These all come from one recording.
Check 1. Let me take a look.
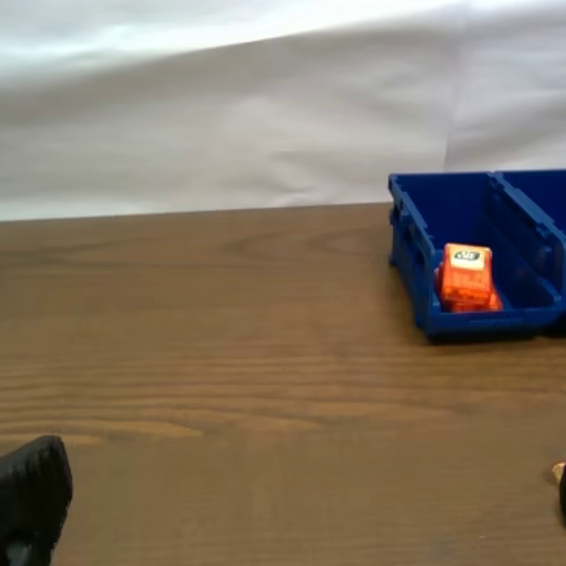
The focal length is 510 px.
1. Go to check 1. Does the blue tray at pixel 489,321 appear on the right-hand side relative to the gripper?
Yes
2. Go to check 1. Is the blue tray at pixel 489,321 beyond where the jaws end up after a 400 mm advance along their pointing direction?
No
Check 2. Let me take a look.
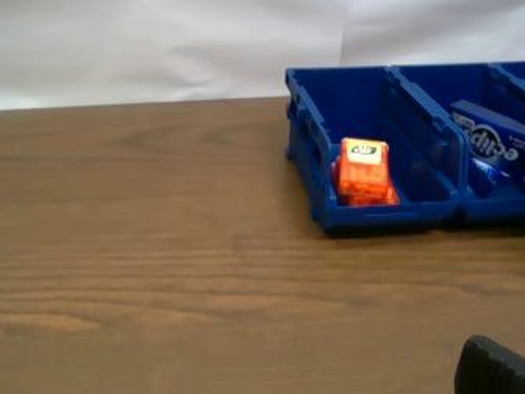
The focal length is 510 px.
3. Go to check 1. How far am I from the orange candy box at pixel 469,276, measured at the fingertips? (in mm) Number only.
320
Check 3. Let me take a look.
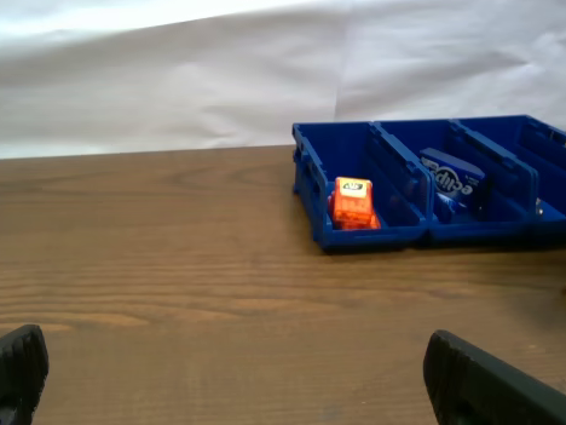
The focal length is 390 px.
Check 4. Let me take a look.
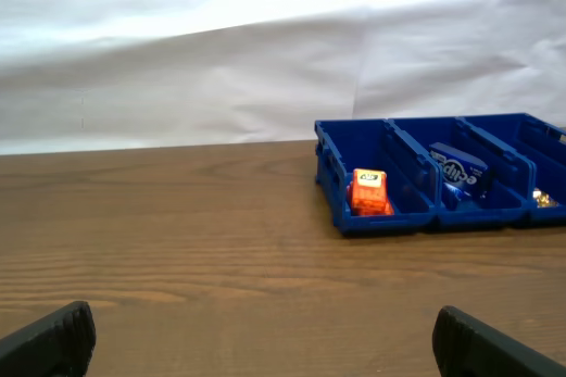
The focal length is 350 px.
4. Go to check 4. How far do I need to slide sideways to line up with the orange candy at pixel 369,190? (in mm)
107 right
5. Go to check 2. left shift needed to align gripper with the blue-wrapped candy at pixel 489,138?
No
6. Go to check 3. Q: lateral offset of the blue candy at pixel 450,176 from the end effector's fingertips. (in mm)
221 right
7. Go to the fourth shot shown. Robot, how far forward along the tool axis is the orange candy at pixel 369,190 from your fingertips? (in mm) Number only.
287
